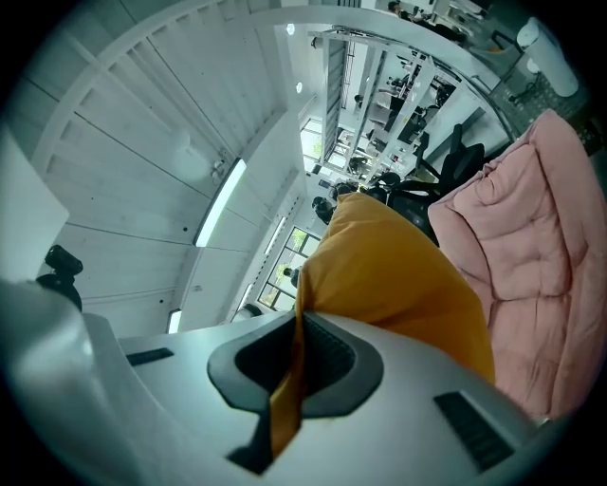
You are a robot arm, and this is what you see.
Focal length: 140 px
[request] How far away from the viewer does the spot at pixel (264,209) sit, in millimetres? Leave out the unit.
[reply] 3375
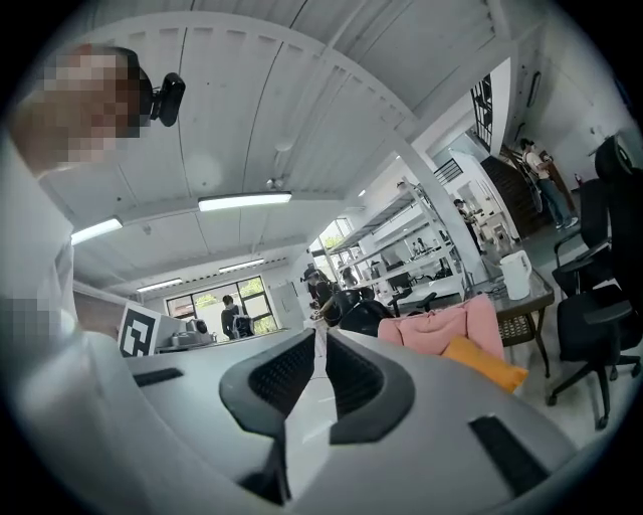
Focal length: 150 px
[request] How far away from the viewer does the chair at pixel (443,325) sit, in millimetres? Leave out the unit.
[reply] 580
